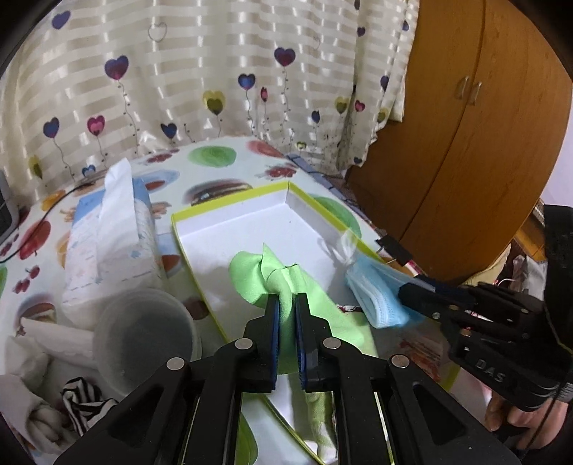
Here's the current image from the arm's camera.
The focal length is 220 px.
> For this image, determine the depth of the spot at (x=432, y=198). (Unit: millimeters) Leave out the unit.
726
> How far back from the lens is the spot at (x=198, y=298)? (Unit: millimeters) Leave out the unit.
180
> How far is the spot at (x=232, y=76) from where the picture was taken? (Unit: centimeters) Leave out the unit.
42.0
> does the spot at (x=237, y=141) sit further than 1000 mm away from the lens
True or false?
false
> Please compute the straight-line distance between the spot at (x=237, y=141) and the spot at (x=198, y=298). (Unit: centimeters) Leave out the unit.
35.3
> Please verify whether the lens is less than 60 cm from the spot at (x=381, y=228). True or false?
false
